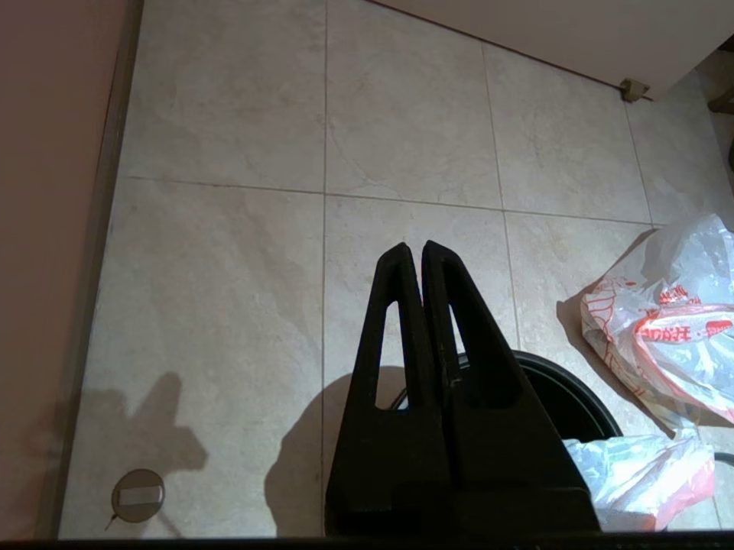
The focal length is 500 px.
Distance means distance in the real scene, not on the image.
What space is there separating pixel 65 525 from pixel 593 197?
94.1 cm

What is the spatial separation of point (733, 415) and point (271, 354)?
63.8 cm

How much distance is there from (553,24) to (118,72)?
0.756m

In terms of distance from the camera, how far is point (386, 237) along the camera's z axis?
798 mm

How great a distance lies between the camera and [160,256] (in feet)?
2.320

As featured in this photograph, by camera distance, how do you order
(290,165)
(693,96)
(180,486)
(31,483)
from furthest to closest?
(693,96)
(290,165)
(180,486)
(31,483)

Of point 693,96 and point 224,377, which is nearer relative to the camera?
point 224,377

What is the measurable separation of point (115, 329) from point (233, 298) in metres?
0.157

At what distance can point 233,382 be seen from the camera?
26.35 inches

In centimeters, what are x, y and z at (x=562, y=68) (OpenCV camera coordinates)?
(39.7, -42.1, 101.4)

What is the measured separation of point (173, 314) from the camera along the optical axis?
2.242 feet

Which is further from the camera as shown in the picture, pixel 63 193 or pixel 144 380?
pixel 144 380

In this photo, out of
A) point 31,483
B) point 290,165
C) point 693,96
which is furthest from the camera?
point 693,96

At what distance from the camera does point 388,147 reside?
2.828 ft

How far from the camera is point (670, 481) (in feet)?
1.323

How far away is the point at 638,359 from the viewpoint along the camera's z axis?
68.0 centimetres

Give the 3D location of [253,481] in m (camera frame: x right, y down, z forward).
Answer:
(-0.145, 0.263, 0.632)

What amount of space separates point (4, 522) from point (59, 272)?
256 mm

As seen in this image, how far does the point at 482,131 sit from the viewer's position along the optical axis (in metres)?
0.917

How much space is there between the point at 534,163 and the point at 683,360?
1.374ft

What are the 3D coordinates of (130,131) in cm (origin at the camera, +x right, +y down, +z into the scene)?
(-36.2, -21.9, 76.6)

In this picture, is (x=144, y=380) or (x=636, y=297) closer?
(x=144, y=380)

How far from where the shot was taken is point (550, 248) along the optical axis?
2.789ft
